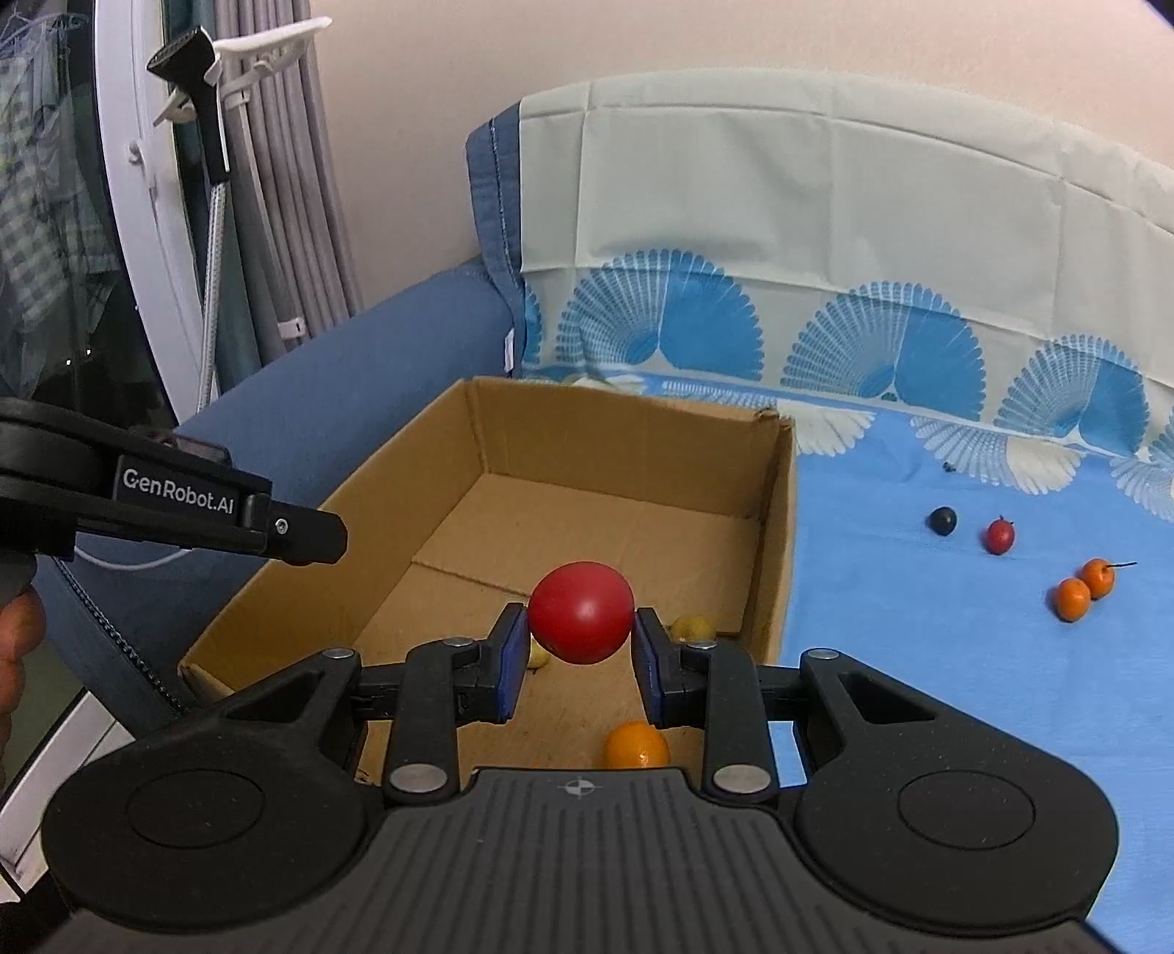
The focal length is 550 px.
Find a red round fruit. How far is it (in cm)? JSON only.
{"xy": [580, 607], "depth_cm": 13.0}
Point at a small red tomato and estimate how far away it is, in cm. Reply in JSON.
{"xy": [1000, 534], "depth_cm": 39.3}
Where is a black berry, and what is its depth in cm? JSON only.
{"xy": [943, 518], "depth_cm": 42.5}
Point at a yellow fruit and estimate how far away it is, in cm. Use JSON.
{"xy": [633, 746], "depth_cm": 25.8}
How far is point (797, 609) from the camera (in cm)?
39.7
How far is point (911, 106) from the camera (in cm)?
43.5
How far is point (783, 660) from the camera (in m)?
0.36
